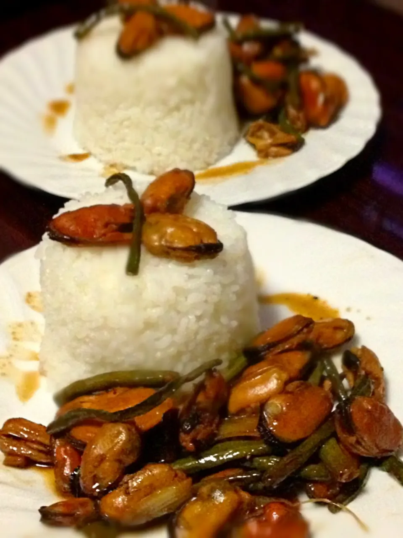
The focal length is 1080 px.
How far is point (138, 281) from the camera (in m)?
0.438
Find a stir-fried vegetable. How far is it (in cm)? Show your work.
Pixel: (129, 412)
Endpoints: (48, 431), (221, 362)
Size in the image = √((221 - 48)² + (431 - 362)²) = 186 px
Physical size ≈ 7.3 cm
Depth = focal length · physical size / size in the image = 1080 · 7.3 / 186 = 42.4 cm
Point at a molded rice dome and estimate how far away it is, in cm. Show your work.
Pixel: (144, 303)
Endpoints: (46, 319), (254, 282)
Size in the image = √((254 - 46)² + (319 - 282)²) = 211 px
Physical size ≈ 8.8 cm
Depth = focal length · physical size / size in the image = 1080 · 8.8 / 211 = 45.0 cm
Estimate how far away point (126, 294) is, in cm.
43.8
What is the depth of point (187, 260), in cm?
43.8
